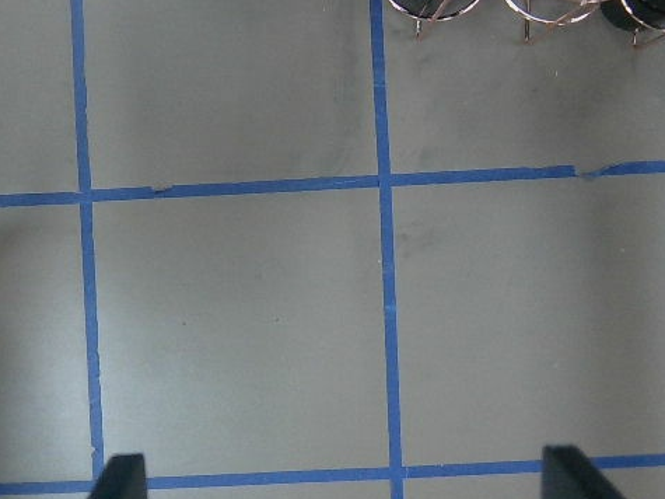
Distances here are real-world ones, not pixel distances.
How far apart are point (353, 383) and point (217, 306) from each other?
129 millimetres

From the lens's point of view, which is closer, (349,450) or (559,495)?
(559,495)

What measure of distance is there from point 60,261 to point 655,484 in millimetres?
525

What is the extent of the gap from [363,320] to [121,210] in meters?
0.219

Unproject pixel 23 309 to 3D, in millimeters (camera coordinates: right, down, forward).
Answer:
(-256, 49, 526)

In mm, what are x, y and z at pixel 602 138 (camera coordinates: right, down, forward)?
(220, -91, 542)

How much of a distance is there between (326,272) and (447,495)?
210 millimetres

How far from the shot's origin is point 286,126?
528 millimetres

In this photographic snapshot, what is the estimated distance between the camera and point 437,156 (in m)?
0.536

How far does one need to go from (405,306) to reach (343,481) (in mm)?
154

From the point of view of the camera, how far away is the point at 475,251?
54.2 centimetres

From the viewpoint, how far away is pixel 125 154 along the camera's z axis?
0.522 m

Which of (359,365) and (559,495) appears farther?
(359,365)

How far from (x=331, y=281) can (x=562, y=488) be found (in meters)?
0.402

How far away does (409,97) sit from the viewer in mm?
532

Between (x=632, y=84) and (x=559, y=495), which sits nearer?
(x=559, y=495)

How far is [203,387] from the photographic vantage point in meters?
0.538

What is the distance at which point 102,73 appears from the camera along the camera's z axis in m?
0.517

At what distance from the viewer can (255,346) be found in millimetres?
538

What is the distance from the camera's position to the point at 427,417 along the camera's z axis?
1.801 feet

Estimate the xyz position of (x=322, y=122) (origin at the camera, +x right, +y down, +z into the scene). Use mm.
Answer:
(-8, -104, 529)
